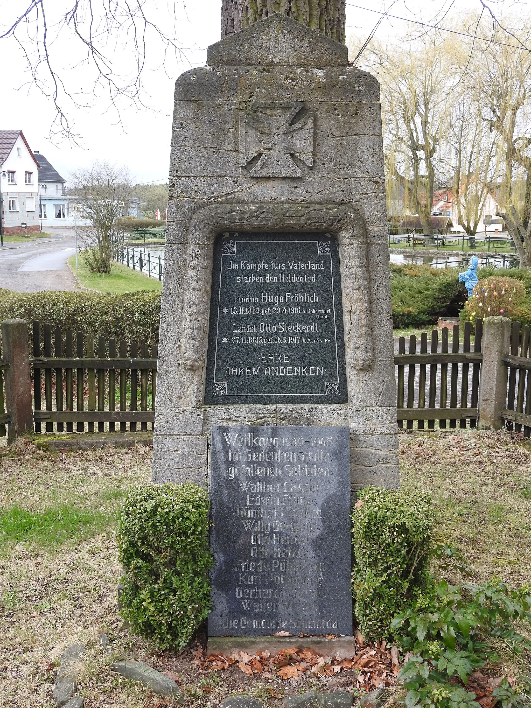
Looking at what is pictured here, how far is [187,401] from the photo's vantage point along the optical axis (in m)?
3.51

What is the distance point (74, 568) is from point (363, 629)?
212 cm

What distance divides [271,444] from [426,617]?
3.80 ft

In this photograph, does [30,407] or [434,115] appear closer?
[30,407]

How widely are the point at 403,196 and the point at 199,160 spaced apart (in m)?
22.6

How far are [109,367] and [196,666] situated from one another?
4.51 meters

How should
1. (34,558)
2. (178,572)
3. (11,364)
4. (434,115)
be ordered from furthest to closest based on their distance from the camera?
1. (434,115)
2. (11,364)
3. (34,558)
4. (178,572)

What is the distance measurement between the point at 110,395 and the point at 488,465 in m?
4.30

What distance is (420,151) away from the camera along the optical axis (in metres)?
24.6

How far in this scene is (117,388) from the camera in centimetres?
921

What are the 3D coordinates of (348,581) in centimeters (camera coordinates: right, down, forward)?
(46, 125, 333)

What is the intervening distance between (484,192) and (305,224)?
61.3 feet

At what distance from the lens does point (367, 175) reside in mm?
3496

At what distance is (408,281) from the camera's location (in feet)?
56.1

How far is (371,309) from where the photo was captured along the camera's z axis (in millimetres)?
3533

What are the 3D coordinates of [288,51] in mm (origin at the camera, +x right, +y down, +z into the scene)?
(130, -1729, 3459)

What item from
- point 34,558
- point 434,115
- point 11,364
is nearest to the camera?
point 34,558

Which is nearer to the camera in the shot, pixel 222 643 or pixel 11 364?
pixel 222 643

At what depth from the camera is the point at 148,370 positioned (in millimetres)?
7262

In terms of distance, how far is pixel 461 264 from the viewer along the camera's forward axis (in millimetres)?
23391

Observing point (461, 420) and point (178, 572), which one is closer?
point (178, 572)

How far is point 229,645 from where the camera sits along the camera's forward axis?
127 inches

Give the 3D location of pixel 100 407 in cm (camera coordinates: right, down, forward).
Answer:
(-195, 64, 716)
